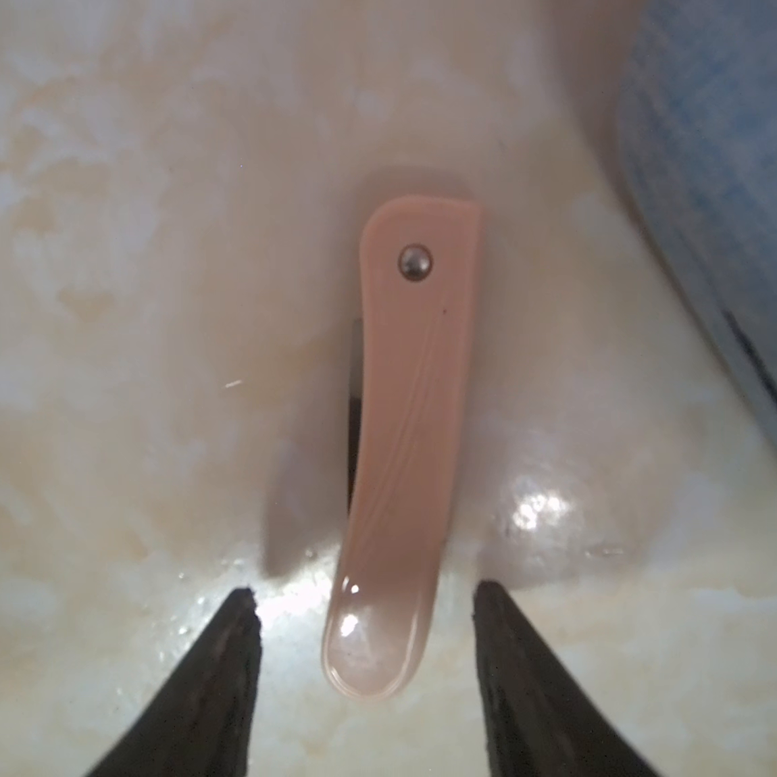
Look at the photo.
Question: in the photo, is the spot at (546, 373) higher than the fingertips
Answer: Yes.

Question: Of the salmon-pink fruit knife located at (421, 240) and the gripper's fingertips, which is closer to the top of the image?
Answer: The salmon-pink fruit knife located at (421, 240) is nearer the top of the image than the gripper's fingertips.

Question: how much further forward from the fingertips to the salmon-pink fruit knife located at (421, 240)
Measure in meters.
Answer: The salmon-pink fruit knife located at (421, 240) is 0.024m ahead.

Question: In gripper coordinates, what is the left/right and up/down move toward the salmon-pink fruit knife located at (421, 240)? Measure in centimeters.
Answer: The in-plane displacement from the gripper axis to the salmon-pink fruit knife located at (421, 240) amounts to 1.1cm right and 6.9cm up.

